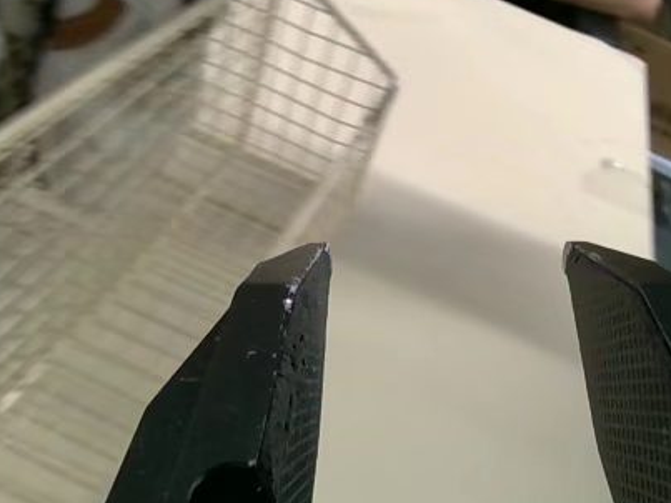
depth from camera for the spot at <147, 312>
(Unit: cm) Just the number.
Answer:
29.2
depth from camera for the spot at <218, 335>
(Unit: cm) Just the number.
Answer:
7.3
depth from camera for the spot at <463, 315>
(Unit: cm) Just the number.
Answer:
34.1
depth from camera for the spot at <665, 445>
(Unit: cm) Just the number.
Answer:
6.5
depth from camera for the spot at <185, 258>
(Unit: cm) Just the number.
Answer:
31.6
